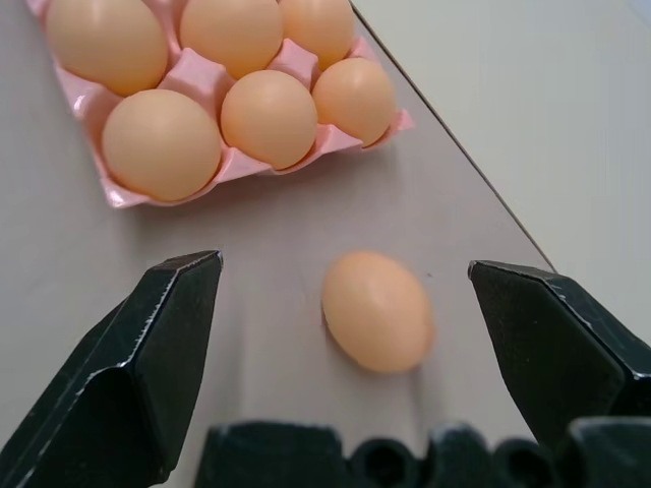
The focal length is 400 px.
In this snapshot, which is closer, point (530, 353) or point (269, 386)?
point (530, 353)

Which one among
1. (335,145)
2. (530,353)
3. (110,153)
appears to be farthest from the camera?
(335,145)

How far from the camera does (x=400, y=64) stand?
0.262 m

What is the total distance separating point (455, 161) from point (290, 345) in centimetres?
15.1

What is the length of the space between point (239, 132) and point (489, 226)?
0.472 ft

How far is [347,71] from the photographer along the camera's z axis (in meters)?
0.183

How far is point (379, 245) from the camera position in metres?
0.188

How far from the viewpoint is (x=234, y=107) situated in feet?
0.536

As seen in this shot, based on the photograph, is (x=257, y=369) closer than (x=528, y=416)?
No

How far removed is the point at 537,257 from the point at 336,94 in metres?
0.143

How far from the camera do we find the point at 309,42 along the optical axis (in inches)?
7.41

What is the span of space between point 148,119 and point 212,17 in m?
0.062

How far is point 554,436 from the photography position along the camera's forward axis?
69mm

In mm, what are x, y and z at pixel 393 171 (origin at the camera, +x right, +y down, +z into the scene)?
(39, -38, 214)

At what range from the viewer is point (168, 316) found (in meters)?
0.066

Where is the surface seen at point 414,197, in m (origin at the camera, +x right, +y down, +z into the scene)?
(0.049, -0.024, 0.210)

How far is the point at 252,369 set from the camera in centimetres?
14.3

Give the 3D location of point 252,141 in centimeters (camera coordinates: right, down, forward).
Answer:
(-2.7, -4.1, 16.2)

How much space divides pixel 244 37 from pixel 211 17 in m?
0.016

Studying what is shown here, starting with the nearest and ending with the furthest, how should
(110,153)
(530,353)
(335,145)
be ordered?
(530,353) < (110,153) < (335,145)

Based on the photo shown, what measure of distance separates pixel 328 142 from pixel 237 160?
0.140 ft

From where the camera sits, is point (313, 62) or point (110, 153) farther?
point (313, 62)

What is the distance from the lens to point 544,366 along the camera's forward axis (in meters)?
0.072
